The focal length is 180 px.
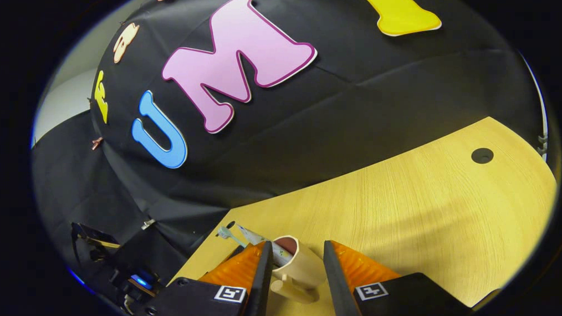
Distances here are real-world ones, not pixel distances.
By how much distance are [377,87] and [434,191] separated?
0.261 m

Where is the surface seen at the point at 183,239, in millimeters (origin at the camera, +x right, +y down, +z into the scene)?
(-626, 568, 894)

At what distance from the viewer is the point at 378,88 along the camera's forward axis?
305mm

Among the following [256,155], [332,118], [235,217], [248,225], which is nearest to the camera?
[332,118]

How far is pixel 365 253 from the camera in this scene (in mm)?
227

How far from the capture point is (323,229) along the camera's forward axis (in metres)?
0.352

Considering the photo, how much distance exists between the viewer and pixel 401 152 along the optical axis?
0.384 m

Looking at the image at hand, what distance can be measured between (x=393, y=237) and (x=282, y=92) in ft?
1.271

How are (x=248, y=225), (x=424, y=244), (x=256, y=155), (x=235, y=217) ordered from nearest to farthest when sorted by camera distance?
1. (x=424, y=244)
2. (x=256, y=155)
3. (x=248, y=225)
4. (x=235, y=217)

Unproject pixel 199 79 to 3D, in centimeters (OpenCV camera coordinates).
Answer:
(-21.7, -23.4, 38.9)

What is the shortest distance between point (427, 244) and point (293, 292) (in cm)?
20.4

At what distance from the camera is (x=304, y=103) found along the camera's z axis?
0.375 metres

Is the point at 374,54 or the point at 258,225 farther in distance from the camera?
the point at 258,225

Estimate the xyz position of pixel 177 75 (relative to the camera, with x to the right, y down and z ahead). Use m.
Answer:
(-0.298, -0.267, 0.392)

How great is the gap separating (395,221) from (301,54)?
40.4cm

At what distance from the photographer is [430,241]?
0.158 metres

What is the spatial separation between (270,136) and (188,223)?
2.757 feet

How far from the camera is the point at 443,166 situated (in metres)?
0.253

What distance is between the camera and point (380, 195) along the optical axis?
329 mm

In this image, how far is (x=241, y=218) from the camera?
26.66 inches

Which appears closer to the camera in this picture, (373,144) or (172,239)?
(373,144)

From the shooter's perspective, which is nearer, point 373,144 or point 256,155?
point 373,144

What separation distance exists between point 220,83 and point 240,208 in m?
0.601
